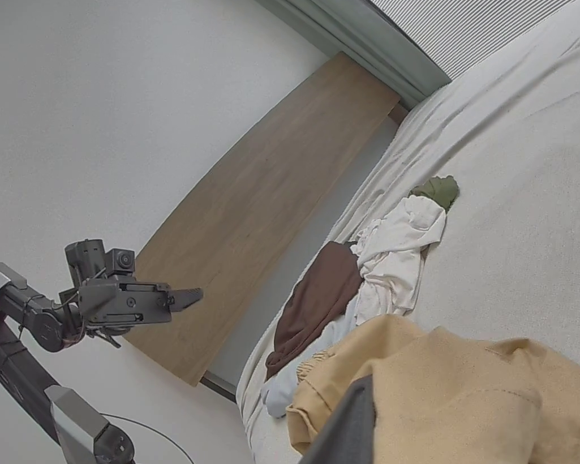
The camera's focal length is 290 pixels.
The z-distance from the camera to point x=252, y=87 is 1.232 m.
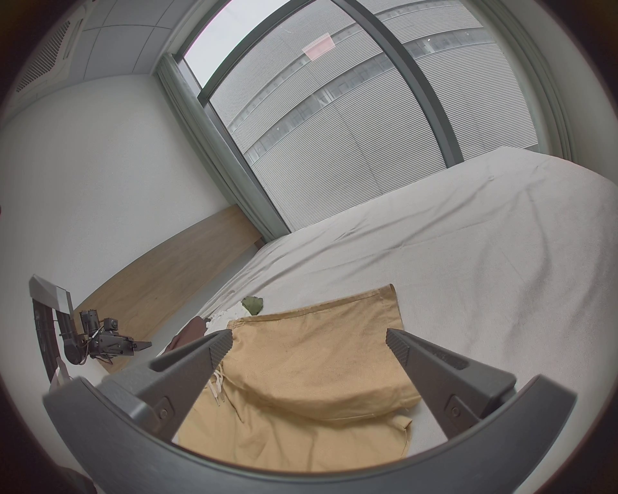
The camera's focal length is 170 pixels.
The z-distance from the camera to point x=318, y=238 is 0.859 m.
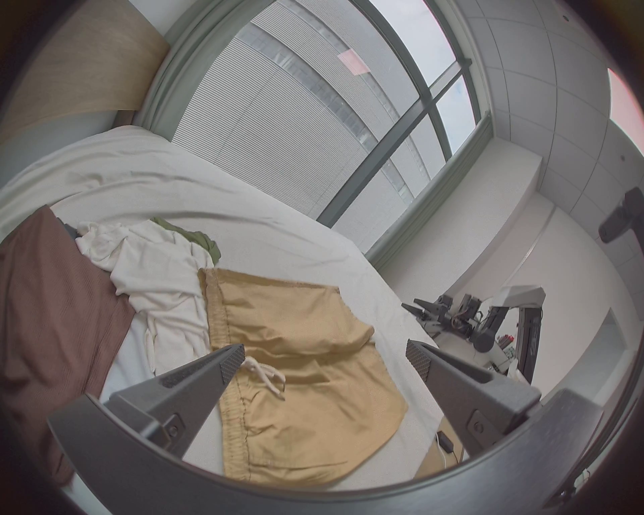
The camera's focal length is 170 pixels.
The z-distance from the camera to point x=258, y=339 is 0.247 m.
